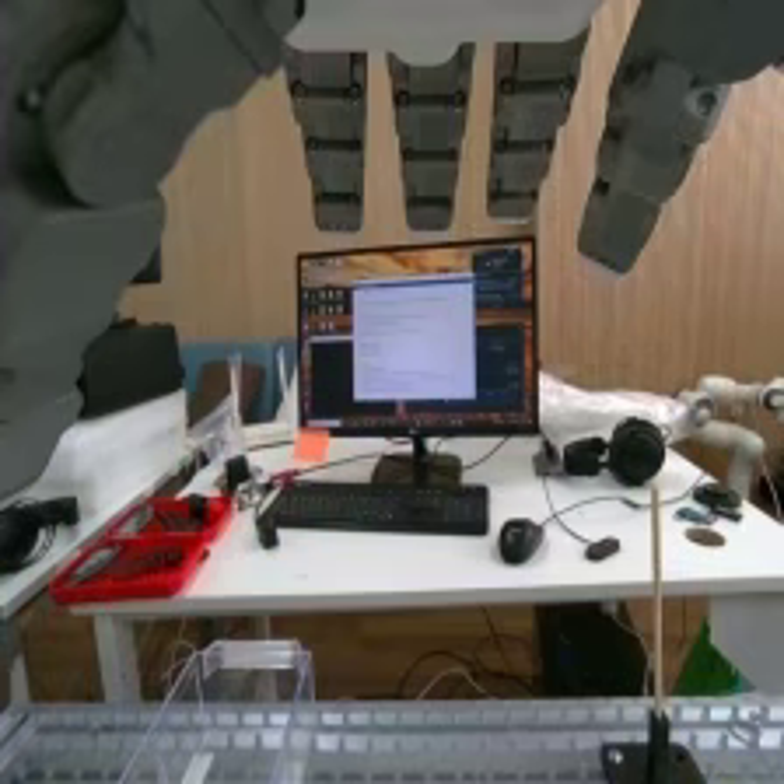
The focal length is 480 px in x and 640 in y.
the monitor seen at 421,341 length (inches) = 20.5
